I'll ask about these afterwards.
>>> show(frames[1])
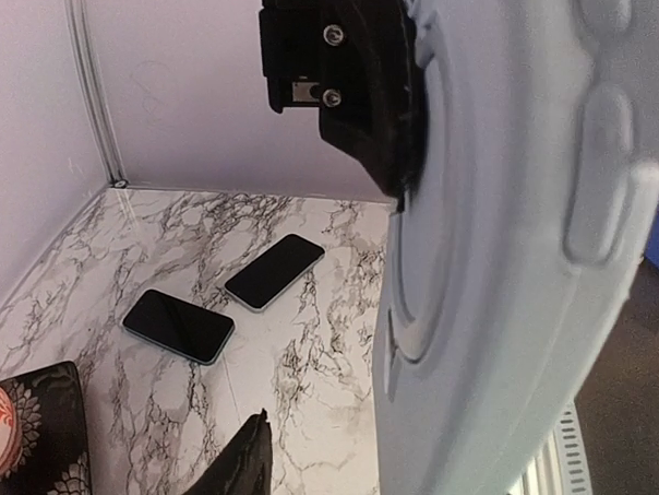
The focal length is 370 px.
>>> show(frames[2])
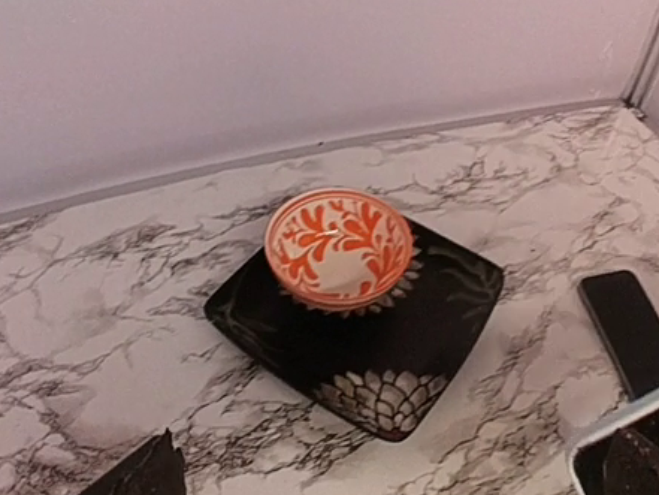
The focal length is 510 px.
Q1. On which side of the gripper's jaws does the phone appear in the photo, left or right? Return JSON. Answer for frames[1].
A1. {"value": "left"}

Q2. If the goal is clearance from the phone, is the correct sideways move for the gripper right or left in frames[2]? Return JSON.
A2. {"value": "left"}

